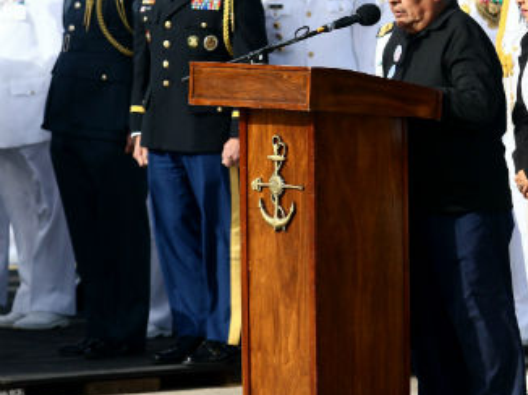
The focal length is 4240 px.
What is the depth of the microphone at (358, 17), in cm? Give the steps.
Edges: (315, 29), (379, 20)
True size across the line of sight ≈ 21.1 cm
Size in pixels = √((379 - 315)² + (29 - 20)²) = 65 px
Depth = focal length · true size / size in pixels = 4240 · 21.1 / 65 = 1376.4 cm
